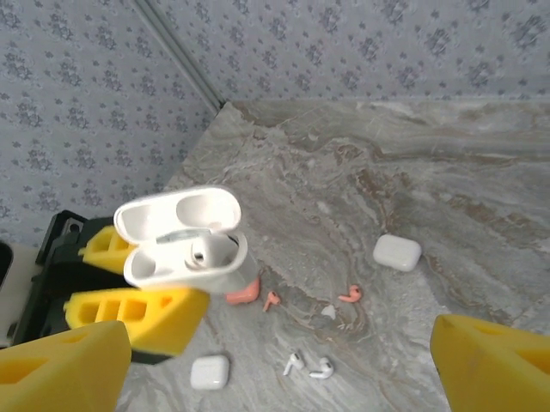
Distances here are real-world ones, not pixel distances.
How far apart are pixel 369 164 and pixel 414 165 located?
0.07 m

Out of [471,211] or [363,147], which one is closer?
[471,211]

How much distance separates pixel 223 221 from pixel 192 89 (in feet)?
2.80

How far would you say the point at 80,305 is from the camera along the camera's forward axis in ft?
0.52

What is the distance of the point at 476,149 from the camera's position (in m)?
0.50

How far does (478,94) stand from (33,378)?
665mm

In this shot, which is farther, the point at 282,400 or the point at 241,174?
the point at 241,174

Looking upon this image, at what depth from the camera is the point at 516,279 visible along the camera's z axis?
0.39 meters

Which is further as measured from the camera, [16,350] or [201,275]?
[201,275]

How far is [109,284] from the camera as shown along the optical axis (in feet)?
0.62

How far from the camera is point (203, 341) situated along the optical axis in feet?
1.73

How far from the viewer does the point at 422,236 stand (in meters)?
0.46

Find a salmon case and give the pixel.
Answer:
(243,292)

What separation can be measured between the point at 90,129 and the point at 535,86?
2.731 ft

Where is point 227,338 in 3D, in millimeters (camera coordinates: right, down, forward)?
(-76, 203, 511)

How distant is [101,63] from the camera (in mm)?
722

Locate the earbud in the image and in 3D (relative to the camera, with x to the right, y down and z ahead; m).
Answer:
(199,251), at (-0.032, 0.019, 0.140)

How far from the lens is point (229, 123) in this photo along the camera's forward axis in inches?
33.55

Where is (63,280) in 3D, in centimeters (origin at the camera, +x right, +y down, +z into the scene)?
(-11.6, 4.0, 18.0)
